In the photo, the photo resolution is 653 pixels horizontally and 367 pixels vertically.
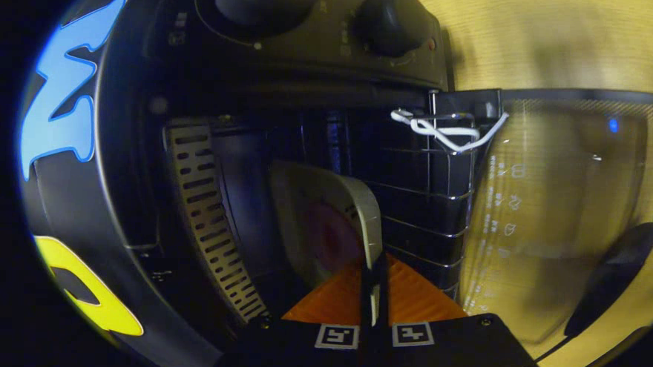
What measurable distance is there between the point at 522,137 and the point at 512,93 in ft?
0.17

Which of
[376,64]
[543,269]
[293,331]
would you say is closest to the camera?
[293,331]

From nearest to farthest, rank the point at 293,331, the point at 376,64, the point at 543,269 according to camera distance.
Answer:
the point at 293,331, the point at 376,64, the point at 543,269

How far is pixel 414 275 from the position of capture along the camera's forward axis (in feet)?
0.37

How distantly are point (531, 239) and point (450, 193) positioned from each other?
3.46 inches

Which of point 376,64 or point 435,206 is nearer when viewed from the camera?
point 376,64

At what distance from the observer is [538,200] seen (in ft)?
0.37

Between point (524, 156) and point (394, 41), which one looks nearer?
point (394, 41)

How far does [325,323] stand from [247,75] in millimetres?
102

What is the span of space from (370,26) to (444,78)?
7.2cm

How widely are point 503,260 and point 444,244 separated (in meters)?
0.08

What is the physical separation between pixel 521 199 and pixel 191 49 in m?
0.20

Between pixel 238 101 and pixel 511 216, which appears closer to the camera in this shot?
pixel 238 101

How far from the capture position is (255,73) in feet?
0.21

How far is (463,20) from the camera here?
0.11 metres

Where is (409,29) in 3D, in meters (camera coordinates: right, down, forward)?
(0.033, -0.075, 0.077)

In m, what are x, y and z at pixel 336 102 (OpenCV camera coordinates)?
(0.003, -0.036, 0.088)

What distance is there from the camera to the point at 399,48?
0.09 meters

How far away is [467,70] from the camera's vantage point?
0.13m

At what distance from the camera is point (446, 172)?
0.12 meters

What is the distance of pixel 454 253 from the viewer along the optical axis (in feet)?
0.42

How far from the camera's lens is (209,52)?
2.16 inches

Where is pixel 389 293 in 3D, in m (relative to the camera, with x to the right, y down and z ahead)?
(0.027, 0.059, 0.097)
